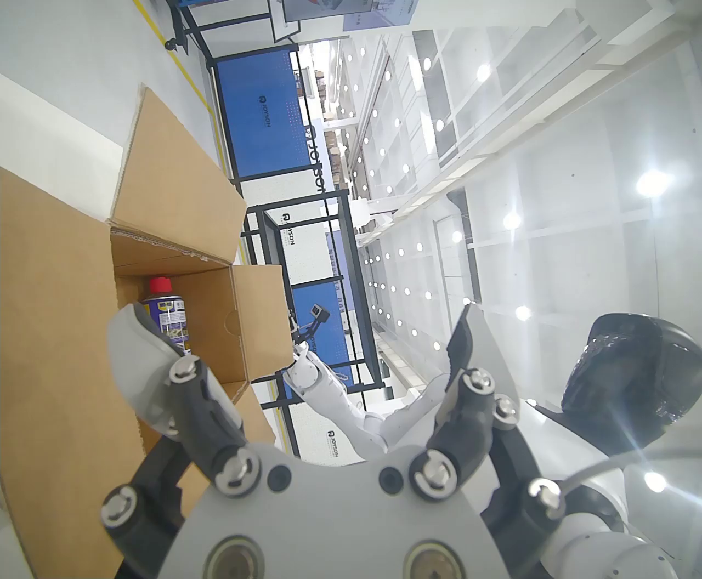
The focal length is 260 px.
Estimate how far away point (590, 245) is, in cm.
312.4
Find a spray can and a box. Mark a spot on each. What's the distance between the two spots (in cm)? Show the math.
Spray can: at (164, 306), depth: about 42.6 cm
Box: at (72, 441), depth: about 12.8 cm
Gap in the image plane: about 15.2 cm
Depth gap = 42.6 - 12.8 = 29.8 cm
Total distance = sqrt(gap in the image plane^2 + depth gap^2) = sqrt(15.2^2 + 29.8^2) = 33.5 cm
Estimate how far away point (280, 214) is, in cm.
331.4
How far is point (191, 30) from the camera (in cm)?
230.1
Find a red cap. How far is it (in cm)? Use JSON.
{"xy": [157, 284], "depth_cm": 43.2}
